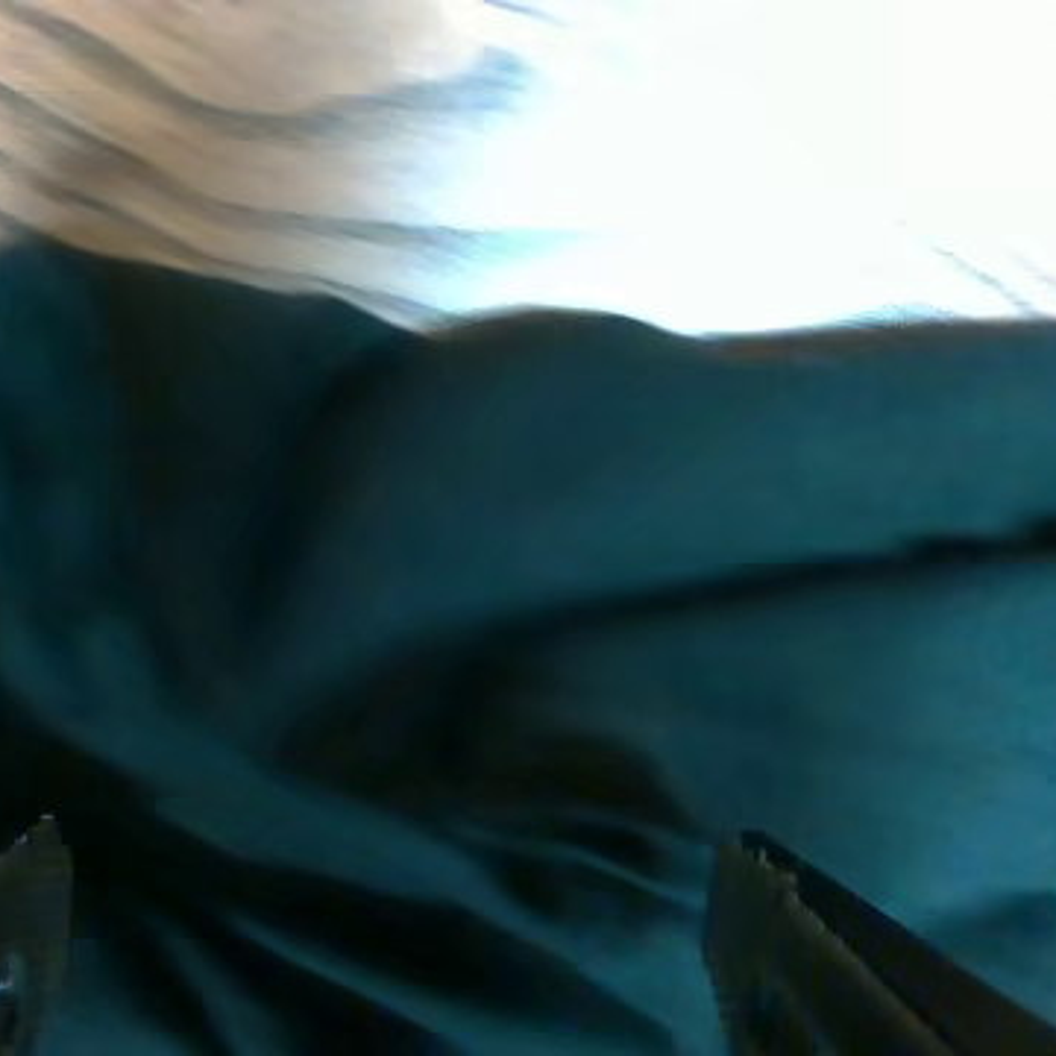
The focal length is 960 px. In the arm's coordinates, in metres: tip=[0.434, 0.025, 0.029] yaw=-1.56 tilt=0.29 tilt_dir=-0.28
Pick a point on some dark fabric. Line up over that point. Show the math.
Dark fabric: pixel (420, 620)
Going straight down, the gripper lands at: (366, 747)
Offset right in the picture ~ 0.006 m
Offset up in the picture ~ 0.018 m
Picture right, in the arm's axes = (cos(yaw), sin(yaw)) = (cos(-1.56), sin(-1.56)) = (0.011, -1.000)
Picture up, in the arm's axes = (-sin(yaw), cos(yaw)) = (1.000, 0.011)
Move = offset right * picture right + offset up * picture up = 0.006 * (0.011, -1.000) + 0.018 * (1.000, 0.011) = (0.018, -0.006) m
Goal = tip + move = (0.434, 0.025) + (0.018, -0.006) = (0.452, 0.019) m
Length of the move = sqrt(0.018**2 + (-0.006)**2) = 0.019 m
Lined up before the move (within 0.02 m)? 0.019 < 0.02, so yes
